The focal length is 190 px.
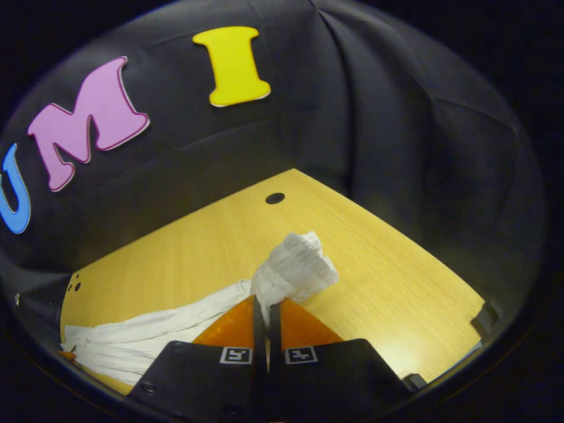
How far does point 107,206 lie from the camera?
349 mm

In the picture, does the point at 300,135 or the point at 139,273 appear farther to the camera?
the point at 300,135

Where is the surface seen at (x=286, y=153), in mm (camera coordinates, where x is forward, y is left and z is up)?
(561, -16, 203)

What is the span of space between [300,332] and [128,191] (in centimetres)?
51.9

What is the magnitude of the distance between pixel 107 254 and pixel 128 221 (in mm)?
216

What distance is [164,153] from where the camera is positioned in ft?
1.218

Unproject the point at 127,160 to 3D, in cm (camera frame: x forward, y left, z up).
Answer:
(32.1, 36.1, 14.3)

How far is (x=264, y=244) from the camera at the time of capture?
39.9 cm

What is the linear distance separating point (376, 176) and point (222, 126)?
52.6cm

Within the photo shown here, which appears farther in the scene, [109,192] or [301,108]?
[301,108]

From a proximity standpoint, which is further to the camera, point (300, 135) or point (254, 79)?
point (300, 135)

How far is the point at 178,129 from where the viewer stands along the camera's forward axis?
1.147 feet

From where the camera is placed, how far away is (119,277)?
1.200 ft

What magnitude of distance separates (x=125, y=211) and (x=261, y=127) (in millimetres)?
467

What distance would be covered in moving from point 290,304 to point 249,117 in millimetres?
472

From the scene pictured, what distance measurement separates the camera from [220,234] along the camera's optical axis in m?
0.462

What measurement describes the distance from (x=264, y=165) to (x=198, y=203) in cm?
24.5

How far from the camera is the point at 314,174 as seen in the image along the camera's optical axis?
66.0 cm

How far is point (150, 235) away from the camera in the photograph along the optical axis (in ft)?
1.722

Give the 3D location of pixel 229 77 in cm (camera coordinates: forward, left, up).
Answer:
(32.9, 11.2, 36.3)

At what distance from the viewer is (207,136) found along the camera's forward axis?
0.404 m
